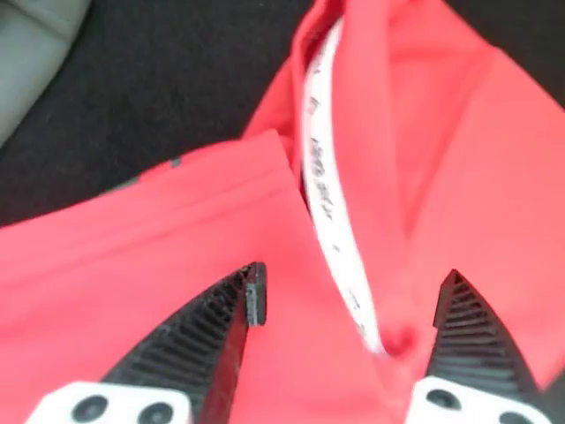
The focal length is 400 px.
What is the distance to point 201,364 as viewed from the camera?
3.42 inches

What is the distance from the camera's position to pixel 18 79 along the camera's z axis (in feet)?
0.52

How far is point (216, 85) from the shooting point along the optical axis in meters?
0.16

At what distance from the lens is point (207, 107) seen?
6.43 inches

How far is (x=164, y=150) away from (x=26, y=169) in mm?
60

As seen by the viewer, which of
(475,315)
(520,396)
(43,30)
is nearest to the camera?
(520,396)

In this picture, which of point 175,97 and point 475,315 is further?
point 175,97

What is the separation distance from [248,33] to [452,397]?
0.14 metres

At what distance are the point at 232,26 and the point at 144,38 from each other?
3.6cm

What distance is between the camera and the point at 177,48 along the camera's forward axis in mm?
161

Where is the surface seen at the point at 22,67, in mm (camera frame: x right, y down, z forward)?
(-100, -54, 158)

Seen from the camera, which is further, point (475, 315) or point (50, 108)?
point (50, 108)

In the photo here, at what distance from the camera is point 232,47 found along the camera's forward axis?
160 mm

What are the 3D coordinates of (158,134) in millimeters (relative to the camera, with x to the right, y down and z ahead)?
(-49, -29, 165)

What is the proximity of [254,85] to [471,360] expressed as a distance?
12.2 centimetres

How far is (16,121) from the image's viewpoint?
0.17 meters

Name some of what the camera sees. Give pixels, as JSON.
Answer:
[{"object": "white collar tape", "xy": [332, 190]}]

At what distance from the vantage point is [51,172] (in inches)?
6.66
